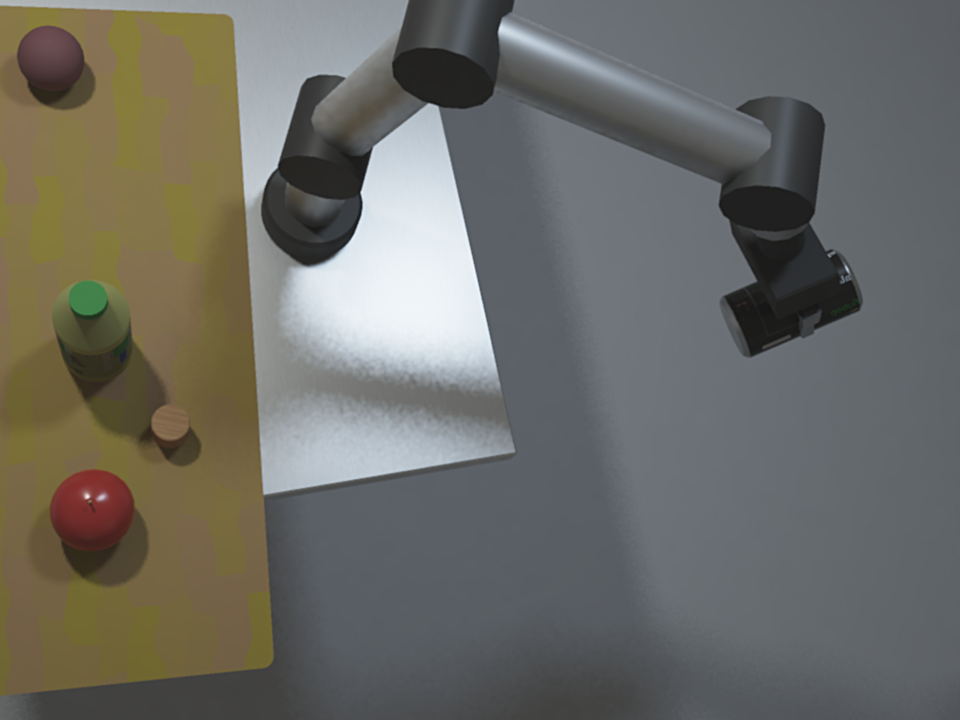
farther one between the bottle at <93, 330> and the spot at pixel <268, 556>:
spot at pixel <268, 556>
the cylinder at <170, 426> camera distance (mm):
1059
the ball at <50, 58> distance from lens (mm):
1104
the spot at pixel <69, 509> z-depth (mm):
990
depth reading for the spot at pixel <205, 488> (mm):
1083
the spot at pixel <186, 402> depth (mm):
1101
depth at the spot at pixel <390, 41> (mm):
879
